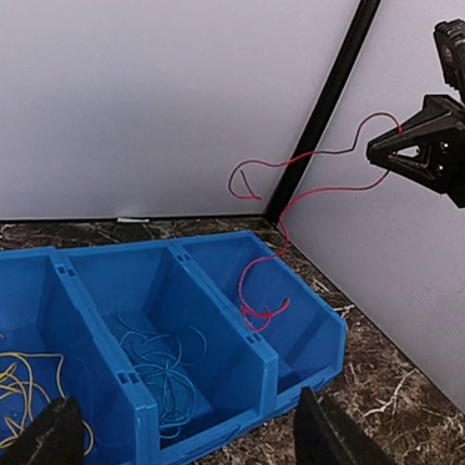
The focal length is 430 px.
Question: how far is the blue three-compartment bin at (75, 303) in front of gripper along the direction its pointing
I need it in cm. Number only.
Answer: 24.0

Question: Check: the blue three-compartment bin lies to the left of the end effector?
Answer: yep

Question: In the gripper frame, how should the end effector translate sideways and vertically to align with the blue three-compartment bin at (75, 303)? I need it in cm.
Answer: left 10.1, down 16.2

